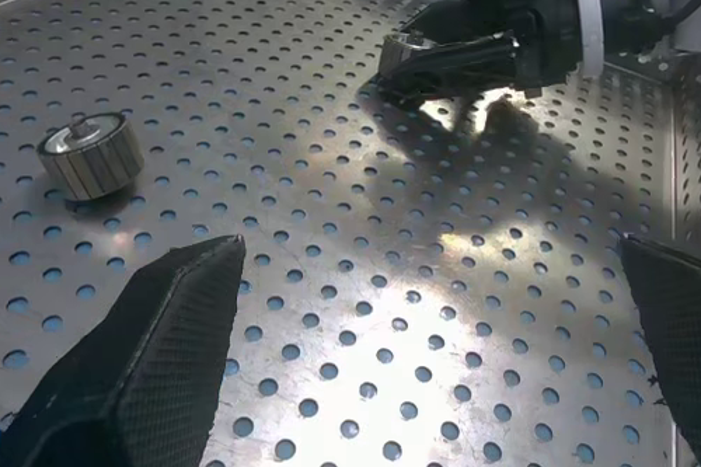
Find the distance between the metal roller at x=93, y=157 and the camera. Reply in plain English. The z-distance from the camera to the metal roller at x=93, y=157 is 216 mm.
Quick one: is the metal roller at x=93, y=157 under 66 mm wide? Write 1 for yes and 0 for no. 1
